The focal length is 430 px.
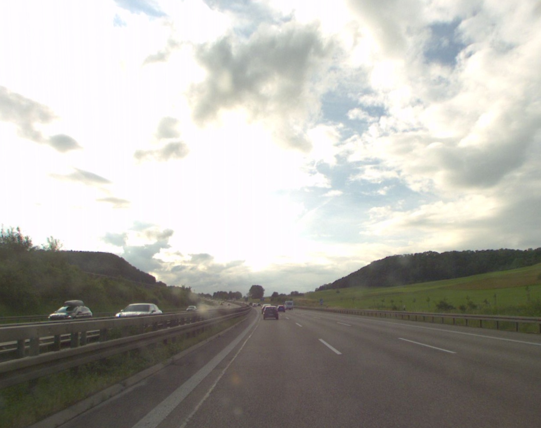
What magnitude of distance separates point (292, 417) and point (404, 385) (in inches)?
119

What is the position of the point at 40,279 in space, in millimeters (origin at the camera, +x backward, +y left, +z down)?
(-50565, 27232, 7769)

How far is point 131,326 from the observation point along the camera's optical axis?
11897mm

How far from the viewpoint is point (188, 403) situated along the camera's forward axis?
619cm

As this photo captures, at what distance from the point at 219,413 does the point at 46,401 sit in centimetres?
245

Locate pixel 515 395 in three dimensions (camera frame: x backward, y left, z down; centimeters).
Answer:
(-643, -394, 284)

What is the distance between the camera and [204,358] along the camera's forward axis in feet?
38.7

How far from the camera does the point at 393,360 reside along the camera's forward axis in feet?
35.8

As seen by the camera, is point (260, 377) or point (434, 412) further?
point (260, 377)

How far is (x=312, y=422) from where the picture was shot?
200 inches

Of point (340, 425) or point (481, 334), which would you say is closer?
point (340, 425)

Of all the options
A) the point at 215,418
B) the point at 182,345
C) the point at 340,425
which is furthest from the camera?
the point at 182,345

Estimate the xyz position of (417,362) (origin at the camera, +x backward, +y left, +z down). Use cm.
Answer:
(-1057, -381, 375)

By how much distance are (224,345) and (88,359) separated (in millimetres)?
9335

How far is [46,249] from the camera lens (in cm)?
6338

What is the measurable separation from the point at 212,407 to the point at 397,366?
552 centimetres

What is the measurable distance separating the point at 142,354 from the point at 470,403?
762 centimetres

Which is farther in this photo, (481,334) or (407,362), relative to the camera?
(481,334)

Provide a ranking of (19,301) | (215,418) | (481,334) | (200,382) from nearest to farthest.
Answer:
(215,418) < (200,382) < (481,334) < (19,301)

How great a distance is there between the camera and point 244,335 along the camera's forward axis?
21489 millimetres

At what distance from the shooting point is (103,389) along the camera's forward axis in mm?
7034

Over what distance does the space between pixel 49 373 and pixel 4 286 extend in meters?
43.3

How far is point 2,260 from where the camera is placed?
46669mm
